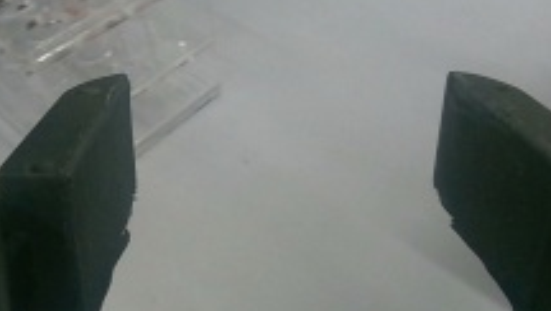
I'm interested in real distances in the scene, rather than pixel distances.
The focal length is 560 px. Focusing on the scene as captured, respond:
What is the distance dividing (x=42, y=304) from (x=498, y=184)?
70mm

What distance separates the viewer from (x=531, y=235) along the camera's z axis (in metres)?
0.08

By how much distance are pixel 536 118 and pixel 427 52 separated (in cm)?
20.4

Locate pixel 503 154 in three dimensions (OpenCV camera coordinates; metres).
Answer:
(0.035, 0.000, 0.087)

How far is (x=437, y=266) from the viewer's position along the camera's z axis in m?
0.21

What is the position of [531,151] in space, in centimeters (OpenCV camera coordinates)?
(3.7, -0.1, 8.2)

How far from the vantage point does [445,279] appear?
205 millimetres

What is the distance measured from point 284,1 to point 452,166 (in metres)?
0.23

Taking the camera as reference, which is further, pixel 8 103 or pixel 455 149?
pixel 8 103

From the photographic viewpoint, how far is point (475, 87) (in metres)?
0.10

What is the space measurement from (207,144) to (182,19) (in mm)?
94

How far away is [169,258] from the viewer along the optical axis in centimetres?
21.2

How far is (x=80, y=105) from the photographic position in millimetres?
89

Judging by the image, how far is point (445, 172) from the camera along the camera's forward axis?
0.343 ft

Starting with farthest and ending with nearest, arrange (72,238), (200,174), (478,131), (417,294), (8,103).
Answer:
(8,103) > (200,174) > (417,294) > (478,131) > (72,238)

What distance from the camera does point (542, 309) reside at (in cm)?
8.4

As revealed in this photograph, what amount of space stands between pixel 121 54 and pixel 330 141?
3.88 inches

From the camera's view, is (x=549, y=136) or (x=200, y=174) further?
(x=200, y=174)

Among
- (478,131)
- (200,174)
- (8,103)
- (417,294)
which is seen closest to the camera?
(478,131)

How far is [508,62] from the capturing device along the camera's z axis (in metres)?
0.28

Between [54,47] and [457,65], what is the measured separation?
19.1 centimetres

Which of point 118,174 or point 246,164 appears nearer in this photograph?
point 118,174

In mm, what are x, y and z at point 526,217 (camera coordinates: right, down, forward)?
(37, 9, 83)
